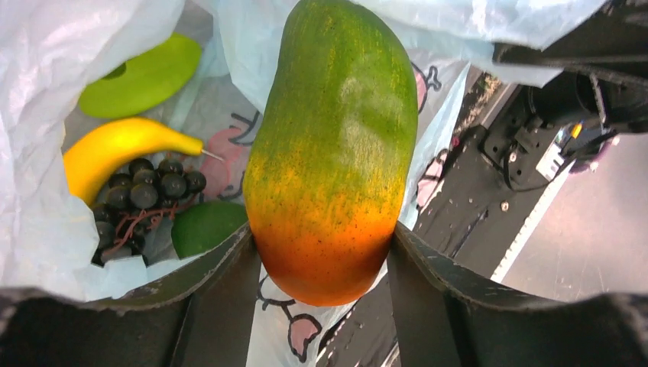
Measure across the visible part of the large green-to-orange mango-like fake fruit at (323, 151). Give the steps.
True size: about 5.7 cm
Opposite edges: (257, 133), (407, 174)
Size in pixels = sqrt((407 - 257)^2 + (174 - 133)^2) = 156 px
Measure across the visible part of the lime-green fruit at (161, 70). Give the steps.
True size: about 10.2 cm
Opposite edges: (88, 115), (201, 47)
Size in pixels = sqrt((201 - 88)^2 + (115 - 47)^2) = 132 px
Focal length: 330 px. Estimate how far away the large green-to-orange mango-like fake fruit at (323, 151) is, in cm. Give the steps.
Depth = focal length * true size / size in pixels = 330 * 5.7 / 156 = 12.1 cm
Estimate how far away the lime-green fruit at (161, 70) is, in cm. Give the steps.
Depth = focal length * true size / size in pixels = 330 * 10.2 / 132 = 25.5 cm
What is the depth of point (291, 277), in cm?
12.1
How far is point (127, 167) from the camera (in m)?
0.270
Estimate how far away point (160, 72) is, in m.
0.256
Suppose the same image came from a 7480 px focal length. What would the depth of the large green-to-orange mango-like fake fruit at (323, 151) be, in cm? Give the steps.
Depth = focal length * true size / size in pixels = 7480 * 5.7 / 156 = 273.3 cm
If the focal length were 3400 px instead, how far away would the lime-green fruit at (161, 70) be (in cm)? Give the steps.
Depth = focal length * true size / size in pixels = 3400 * 10.2 / 132 = 262.7 cm
